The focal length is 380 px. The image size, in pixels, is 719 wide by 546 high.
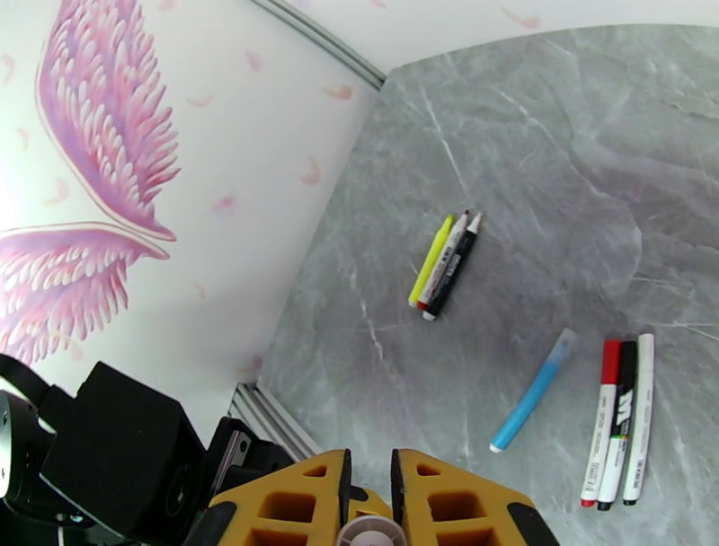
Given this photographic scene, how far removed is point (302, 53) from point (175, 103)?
280mm

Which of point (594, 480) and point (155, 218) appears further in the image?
point (155, 218)

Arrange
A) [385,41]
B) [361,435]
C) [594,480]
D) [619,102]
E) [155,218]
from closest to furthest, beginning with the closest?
[594,480] < [619,102] < [361,435] < [155,218] < [385,41]

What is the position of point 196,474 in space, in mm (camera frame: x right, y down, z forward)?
(-55, 63, 97)

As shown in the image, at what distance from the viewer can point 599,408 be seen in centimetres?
25.4

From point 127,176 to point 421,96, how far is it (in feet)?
1.771

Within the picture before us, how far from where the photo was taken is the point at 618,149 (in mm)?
321

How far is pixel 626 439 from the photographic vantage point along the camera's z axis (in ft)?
0.747

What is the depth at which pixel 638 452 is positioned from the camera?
213 millimetres

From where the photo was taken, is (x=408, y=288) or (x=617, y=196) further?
(x=408, y=288)

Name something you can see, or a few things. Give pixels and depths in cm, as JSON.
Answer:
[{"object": "yellow pen", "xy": [430, 258], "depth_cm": 45.7}]

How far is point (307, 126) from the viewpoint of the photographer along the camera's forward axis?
0.720m

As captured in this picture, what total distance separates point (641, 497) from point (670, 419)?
0.069 meters

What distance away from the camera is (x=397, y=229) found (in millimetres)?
542

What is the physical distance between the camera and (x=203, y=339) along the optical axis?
2.224 ft

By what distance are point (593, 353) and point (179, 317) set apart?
66.0cm

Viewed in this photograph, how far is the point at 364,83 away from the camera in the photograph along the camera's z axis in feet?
2.531

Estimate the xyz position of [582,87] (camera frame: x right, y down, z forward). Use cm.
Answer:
(26.8, -23.5, 37.2)
